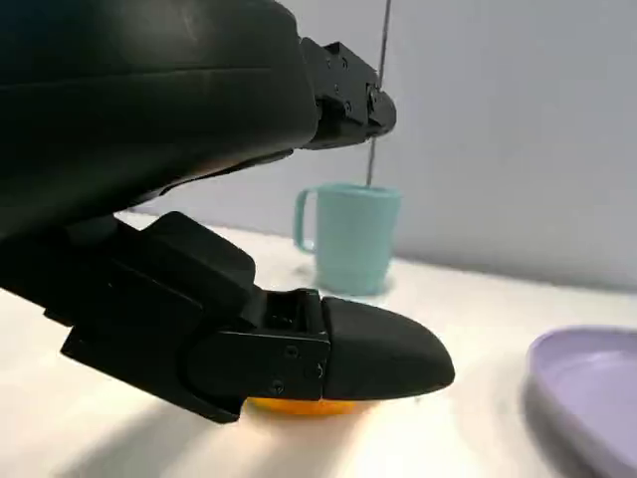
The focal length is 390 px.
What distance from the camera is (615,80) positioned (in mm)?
410

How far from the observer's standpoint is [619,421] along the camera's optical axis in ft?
0.62

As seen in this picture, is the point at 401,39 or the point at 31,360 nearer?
the point at 31,360

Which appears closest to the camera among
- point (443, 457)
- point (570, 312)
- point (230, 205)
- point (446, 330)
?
point (443, 457)

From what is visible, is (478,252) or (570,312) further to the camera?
(478,252)

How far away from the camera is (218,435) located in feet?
0.55

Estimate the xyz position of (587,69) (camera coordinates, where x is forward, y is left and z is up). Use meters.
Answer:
(0.415, -0.282, 0.184)

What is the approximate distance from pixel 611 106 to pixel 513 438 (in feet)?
1.32

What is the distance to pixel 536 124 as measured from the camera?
441mm

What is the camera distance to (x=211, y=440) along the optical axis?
0.16 m

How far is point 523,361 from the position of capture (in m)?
0.26

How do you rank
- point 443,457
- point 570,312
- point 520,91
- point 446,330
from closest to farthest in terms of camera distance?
point 443,457 < point 446,330 < point 570,312 < point 520,91

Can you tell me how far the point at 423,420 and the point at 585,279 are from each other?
37.9 cm

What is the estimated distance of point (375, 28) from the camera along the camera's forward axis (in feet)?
1.49

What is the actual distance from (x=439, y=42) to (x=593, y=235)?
28.6 centimetres

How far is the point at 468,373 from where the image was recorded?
238mm

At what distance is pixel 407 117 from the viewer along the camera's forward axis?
48.1cm

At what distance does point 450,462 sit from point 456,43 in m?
0.44

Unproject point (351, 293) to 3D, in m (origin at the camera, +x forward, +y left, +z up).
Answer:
(0.362, -0.026, -0.049)

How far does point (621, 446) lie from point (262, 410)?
0.16m

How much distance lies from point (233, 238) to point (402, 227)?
0.23m

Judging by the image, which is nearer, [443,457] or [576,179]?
[443,457]

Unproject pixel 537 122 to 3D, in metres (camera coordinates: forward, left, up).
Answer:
(0.441, -0.243, 0.134)
